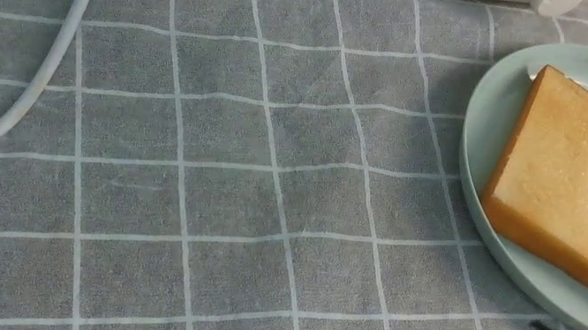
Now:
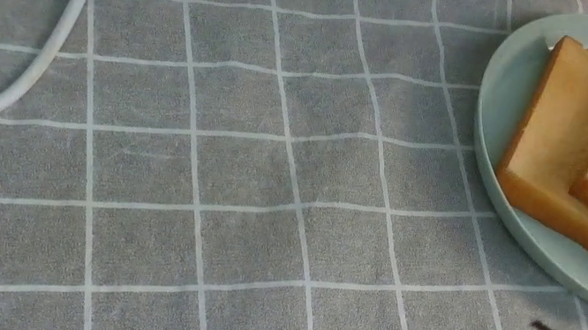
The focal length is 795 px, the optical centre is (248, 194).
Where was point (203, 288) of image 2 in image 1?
[191, 320]
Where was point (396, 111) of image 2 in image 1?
[382, 141]
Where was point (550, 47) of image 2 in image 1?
[532, 76]
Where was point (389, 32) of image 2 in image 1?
[374, 63]
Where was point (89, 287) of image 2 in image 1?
[77, 319]
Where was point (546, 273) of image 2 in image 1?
[531, 301]
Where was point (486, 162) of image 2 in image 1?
[471, 191]
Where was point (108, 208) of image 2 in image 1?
[96, 240]
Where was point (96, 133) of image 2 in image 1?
[84, 165]
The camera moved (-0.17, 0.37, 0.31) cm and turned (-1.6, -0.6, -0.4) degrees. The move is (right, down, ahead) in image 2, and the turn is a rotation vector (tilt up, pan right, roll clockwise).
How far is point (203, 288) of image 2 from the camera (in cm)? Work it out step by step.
Same point in image 1: (191, 320)
Lens distortion: small
Without the rotation = (191, 320) rotated by (1.6, 0.6, 0.4) degrees = (199, 297)
Disparity in y = 297 - 288 = 9 px, too small to triangulate
Depth: about 34.6 cm
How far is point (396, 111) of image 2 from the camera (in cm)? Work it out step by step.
Same point in image 1: (382, 141)
Lens distortion: small
Without the rotation = (382, 141) rotated by (1.6, 0.6, 0.4) degrees = (391, 120)
Disparity in y = 120 - 111 = 9 px, too small to triangulate
Depth: about 40.4 cm
